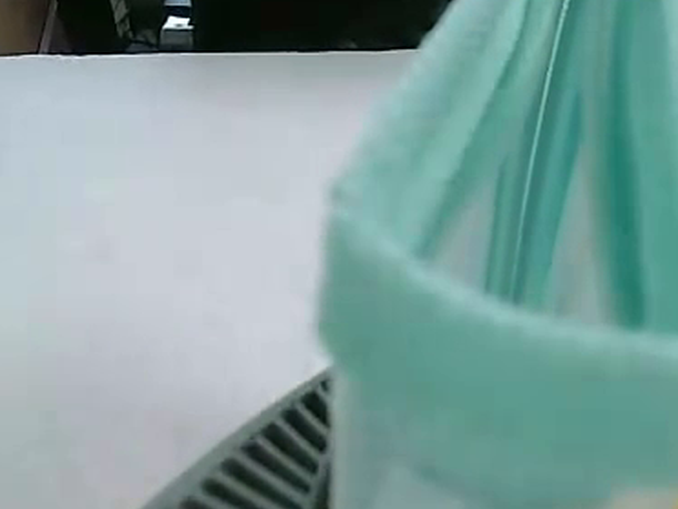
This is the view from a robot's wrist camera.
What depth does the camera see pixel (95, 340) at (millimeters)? 324 mm
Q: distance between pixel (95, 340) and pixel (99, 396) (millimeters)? 27 mm
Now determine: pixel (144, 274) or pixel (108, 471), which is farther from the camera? pixel (144, 274)
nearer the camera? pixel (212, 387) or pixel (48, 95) pixel (212, 387)
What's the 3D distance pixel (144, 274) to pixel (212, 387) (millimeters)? 66 mm
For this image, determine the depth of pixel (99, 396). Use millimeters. 306 mm
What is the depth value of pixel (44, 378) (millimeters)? 312 mm
